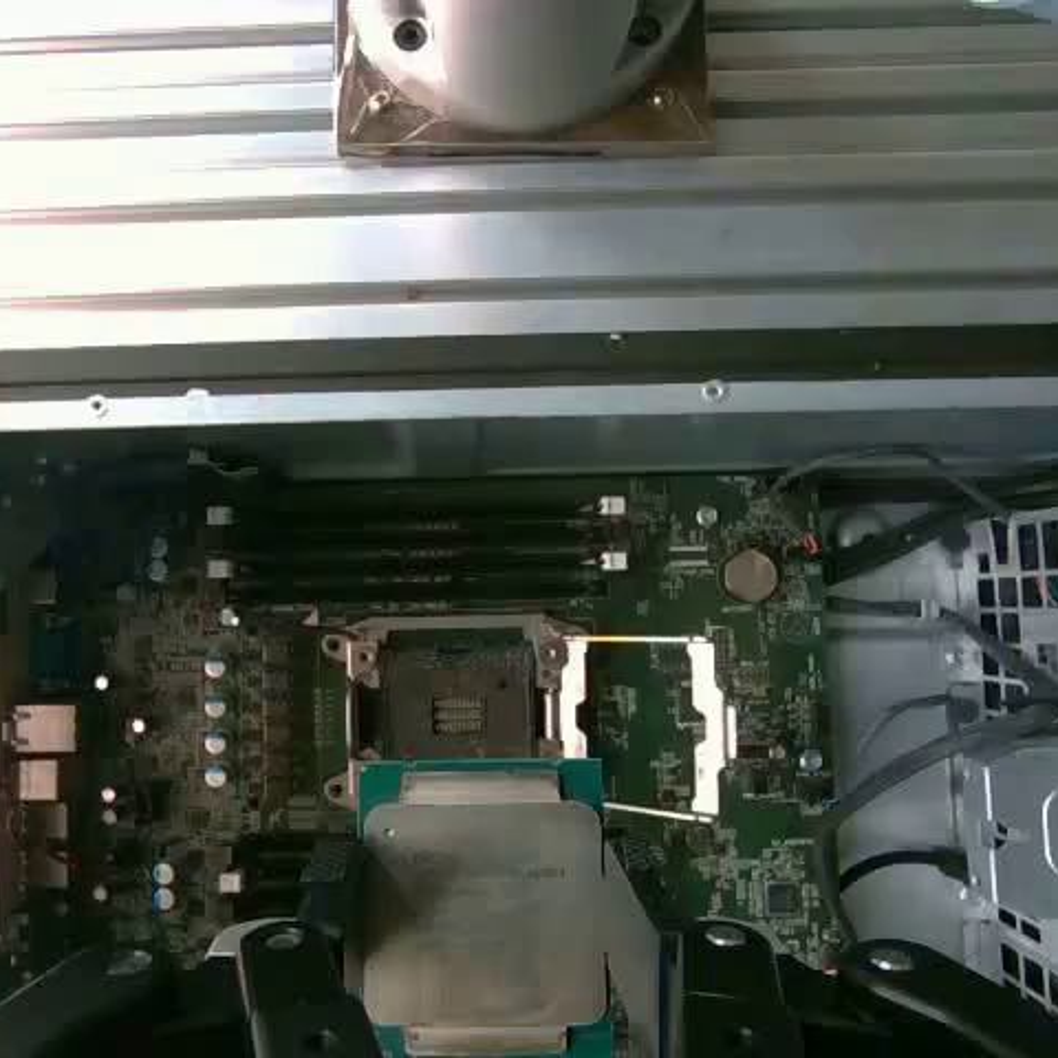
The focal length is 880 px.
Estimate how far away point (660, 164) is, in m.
0.375
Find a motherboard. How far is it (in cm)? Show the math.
Pixel: (250, 638)
Endpoints: (78, 711), (826, 714)
Size in the image = sqrt((826 - 78)^2 + (714 - 711)^2) = 748 px
Real size: about 28.1 cm
Depth = focal length * real size / size in the image = 880 * 28.1 / 748 = 33.1 cm
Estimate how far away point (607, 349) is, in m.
0.194
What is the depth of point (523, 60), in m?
0.331
